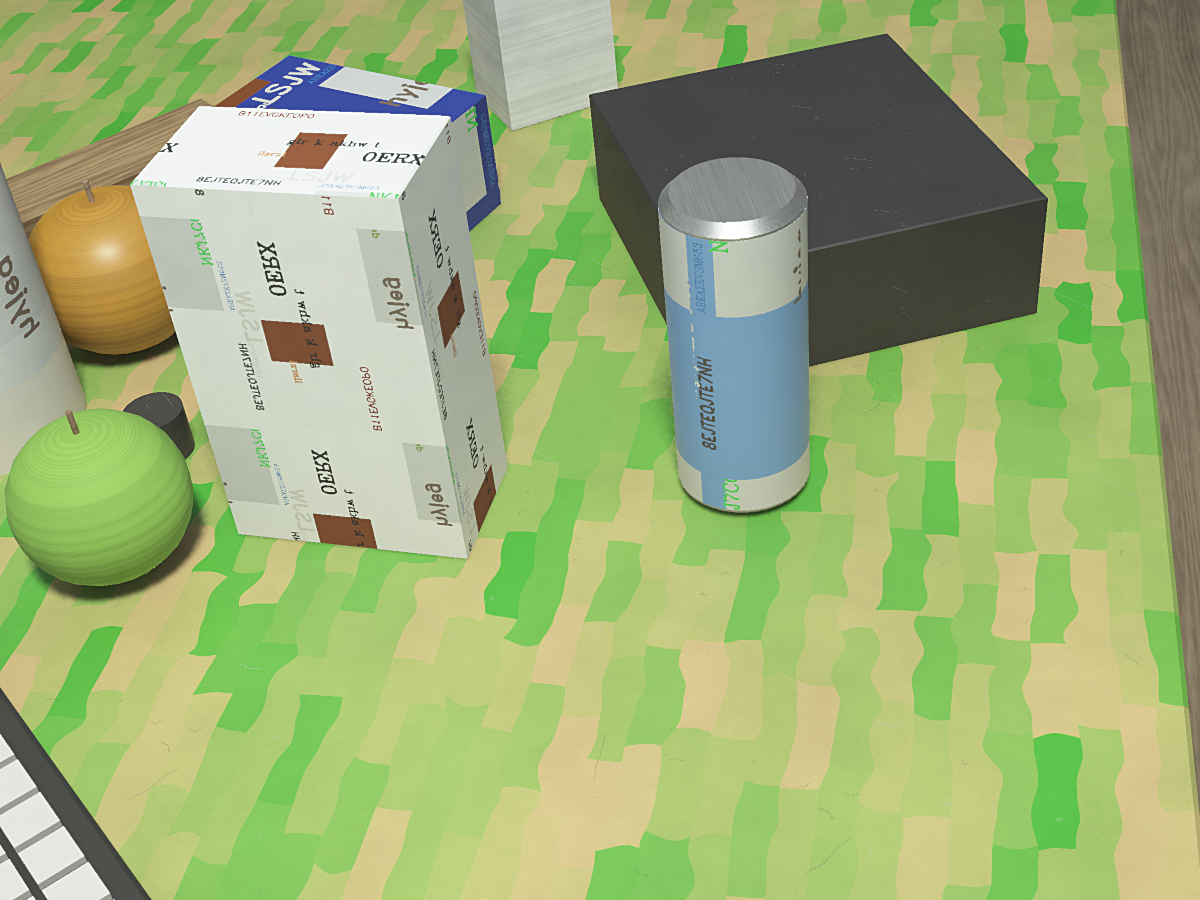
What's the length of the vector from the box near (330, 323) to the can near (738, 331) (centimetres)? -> The distance is about 14.5 cm.
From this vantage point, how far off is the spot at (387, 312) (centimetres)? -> It's about 56.6 cm away.
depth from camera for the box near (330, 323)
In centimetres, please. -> 57.5 cm, roughly.
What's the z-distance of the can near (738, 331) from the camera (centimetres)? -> 58.3 cm, roughly.
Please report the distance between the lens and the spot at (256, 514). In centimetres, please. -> About 65.0 cm.
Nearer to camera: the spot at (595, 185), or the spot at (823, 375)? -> The spot at (823, 375), it seems.
